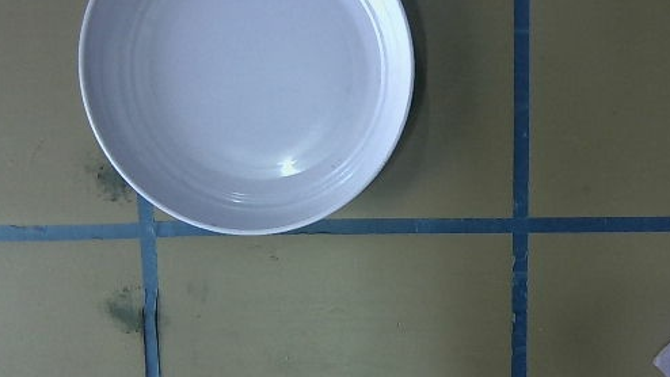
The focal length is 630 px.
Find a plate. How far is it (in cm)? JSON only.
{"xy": [247, 63], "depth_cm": 38.9}
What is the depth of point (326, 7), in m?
0.384
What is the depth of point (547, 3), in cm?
38.5
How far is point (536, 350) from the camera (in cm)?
40.5
